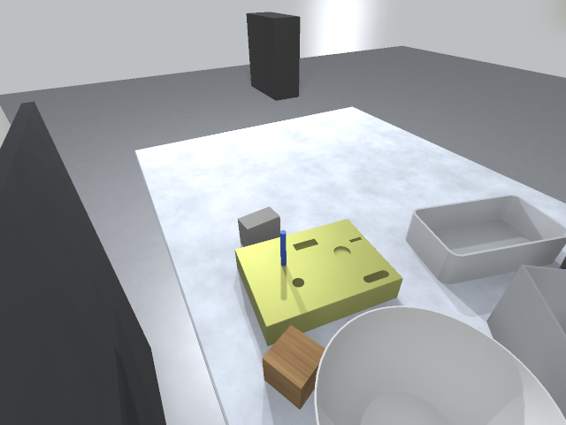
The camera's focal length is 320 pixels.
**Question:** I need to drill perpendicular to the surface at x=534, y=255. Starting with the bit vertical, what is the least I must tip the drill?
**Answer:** 90 deg

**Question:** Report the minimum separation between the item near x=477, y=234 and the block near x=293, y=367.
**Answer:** 0.19 m

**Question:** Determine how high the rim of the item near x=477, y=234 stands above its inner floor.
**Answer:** 0.04 m

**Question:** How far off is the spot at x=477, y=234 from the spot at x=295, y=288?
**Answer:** 0.29 m

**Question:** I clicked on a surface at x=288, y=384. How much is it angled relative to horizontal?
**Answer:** 89 deg

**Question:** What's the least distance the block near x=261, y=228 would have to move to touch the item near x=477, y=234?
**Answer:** 0.18 m

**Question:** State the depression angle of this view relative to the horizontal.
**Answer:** 36 deg

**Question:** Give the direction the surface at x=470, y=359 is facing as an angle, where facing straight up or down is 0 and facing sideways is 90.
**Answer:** 65 deg

